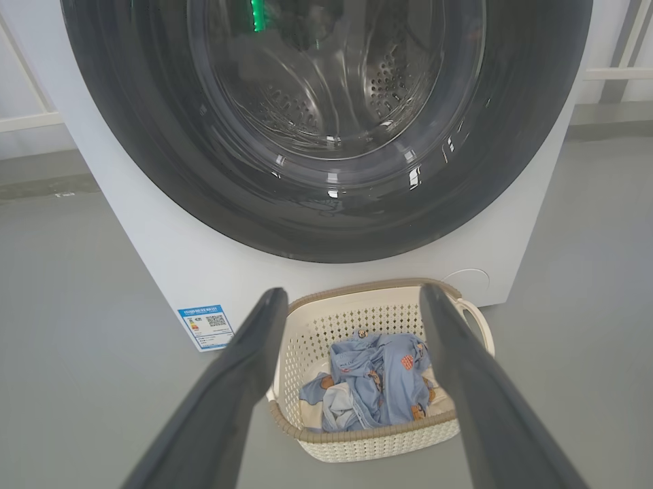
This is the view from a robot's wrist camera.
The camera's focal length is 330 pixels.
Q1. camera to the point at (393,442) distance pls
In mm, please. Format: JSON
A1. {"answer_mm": 374}

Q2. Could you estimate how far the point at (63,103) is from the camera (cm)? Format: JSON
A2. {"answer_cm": 33.5}

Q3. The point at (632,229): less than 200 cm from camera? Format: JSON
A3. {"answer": true}

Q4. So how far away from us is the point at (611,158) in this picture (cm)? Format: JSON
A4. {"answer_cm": 103.4}

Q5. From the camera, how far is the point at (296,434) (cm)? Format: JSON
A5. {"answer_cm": 35.6}

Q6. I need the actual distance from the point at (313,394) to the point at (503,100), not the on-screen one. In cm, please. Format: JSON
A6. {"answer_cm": 45.5}

